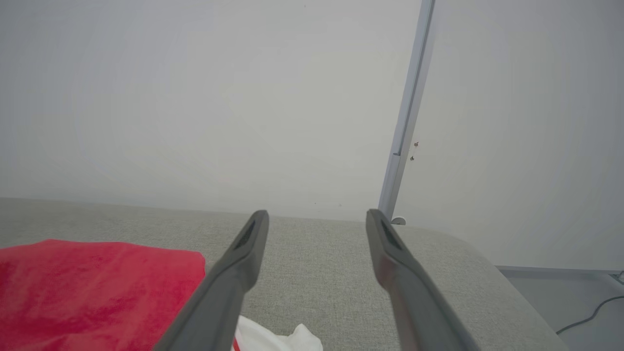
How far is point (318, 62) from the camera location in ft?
1.651

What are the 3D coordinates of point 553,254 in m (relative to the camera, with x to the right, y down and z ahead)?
(0.813, 0.270, 0.780)

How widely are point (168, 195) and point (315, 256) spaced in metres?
0.448

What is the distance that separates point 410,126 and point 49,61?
81.4 cm

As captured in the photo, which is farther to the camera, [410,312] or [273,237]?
[273,237]

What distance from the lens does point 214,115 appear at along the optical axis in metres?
0.538

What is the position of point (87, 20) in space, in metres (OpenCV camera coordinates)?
(-0.447, -0.308, 0.455)

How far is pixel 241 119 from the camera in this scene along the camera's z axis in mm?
544

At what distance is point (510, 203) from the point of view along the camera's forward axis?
0.693 metres

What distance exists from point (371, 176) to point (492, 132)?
1.080 ft

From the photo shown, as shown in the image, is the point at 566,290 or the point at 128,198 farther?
the point at 566,290

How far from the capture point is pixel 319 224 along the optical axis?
1.455ft

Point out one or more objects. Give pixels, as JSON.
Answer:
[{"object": "red cloth", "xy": [98, 287]}, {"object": "cable", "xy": [591, 318]}]

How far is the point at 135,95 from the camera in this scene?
514 millimetres

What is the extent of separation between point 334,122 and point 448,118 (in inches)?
11.28

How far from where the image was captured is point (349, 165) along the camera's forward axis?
59.7cm

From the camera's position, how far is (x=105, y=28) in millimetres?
463
